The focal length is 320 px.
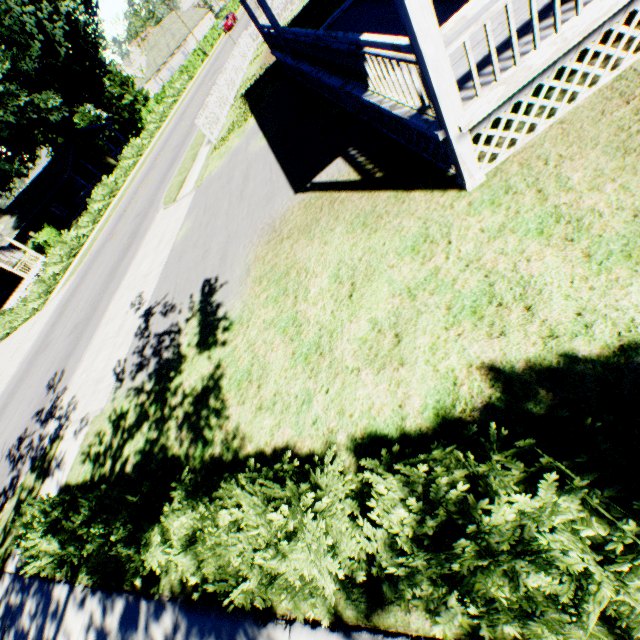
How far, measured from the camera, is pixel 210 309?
25.5ft

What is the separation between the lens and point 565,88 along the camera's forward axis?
4.34 metres

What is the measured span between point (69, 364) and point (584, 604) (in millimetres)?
14952

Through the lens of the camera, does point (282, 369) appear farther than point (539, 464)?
Yes

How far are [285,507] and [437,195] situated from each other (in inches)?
194

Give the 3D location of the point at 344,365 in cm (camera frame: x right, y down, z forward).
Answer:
(35, 65, 458)

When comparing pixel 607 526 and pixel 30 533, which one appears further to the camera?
pixel 30 533

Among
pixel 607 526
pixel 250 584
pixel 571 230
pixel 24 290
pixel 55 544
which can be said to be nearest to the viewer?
pixel 607 526

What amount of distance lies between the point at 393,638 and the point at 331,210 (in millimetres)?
6539

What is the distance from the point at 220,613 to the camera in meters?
3.70

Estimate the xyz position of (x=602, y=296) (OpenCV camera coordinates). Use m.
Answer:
(2.79, -0.23, 3.16)

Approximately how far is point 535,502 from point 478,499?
413mm

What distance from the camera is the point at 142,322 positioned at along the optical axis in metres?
9.95

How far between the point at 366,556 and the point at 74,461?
7870mm

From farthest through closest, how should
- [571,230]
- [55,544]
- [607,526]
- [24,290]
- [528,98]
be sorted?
[24,290]
[55,544]
[528,98]
[571,230]
[607,526]

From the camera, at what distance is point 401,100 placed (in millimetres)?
5223

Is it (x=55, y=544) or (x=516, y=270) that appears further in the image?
(x=55, y=544)

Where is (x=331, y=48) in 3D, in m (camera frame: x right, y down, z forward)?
(0.25, -5.79, 6.83)

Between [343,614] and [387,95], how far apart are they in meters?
7.24

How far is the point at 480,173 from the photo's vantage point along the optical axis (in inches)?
186

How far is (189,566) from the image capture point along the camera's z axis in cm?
377

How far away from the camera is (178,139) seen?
81.8 feet

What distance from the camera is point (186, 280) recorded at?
9.59 meters
